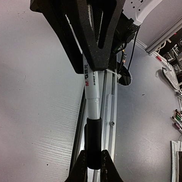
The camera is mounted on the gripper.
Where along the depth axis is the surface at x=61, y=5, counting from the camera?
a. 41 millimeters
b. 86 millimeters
b.
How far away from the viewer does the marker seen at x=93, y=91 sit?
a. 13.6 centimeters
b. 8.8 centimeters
b.
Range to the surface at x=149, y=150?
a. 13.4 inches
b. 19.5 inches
a.
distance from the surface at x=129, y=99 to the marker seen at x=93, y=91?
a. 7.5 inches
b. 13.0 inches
b.
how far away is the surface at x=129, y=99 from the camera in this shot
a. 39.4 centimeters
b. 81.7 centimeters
a.
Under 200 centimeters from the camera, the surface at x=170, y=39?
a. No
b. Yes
b.
